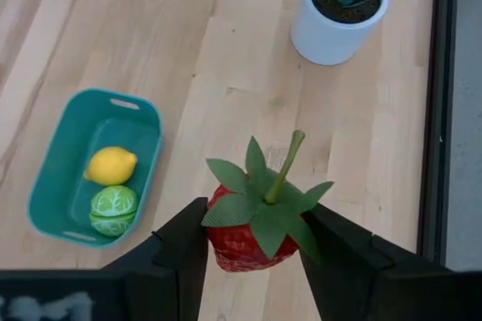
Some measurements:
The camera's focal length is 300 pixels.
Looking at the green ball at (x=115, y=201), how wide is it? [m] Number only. 0.043
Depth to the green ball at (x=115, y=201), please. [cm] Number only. 30.1
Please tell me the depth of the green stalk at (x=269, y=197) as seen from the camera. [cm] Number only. 8.6
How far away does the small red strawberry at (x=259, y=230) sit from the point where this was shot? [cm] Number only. 8.2
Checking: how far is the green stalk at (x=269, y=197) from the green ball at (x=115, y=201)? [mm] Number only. 250
